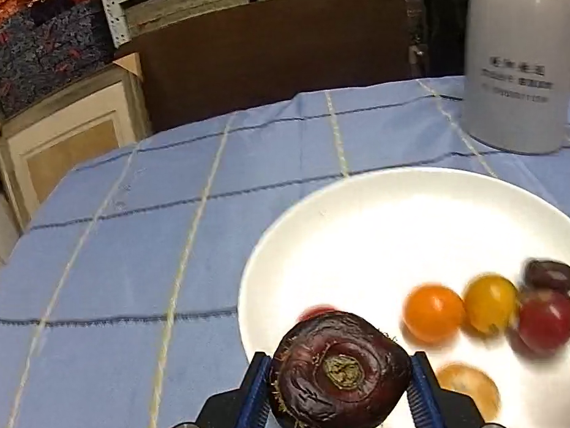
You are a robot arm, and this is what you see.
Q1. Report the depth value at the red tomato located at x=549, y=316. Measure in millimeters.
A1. 190 mm or so.

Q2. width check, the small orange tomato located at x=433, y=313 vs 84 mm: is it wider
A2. No.

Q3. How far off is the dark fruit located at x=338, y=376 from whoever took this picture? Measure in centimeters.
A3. It's 10.5 cm away.

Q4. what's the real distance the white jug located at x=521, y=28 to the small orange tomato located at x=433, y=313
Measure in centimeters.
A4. Close to 32.0 cm.

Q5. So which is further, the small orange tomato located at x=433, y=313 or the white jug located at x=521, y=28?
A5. The white jug is the more distant one.

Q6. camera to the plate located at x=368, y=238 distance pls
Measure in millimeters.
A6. About 300 mm.

